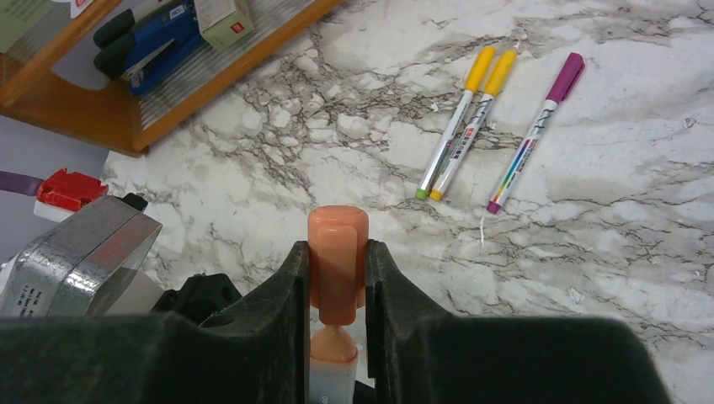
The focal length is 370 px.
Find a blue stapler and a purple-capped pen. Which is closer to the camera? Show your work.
Blue stapler: at (147, 45), depth ~ 45.6 cm
Purple-capped pen: at (573, 66), depth ~ 28.3 cm
Compare the depths: 28.3 < 45.6
Closer: purple-capped pen
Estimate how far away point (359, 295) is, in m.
0.142
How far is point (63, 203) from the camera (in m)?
0.138
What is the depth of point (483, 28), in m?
0.330
